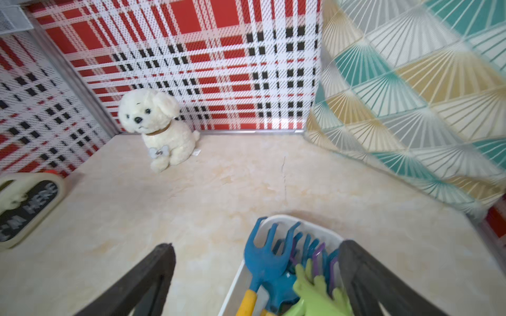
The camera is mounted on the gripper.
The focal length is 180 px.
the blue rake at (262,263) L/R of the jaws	Right
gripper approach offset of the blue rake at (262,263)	11cm
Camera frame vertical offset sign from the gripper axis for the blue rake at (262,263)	Down
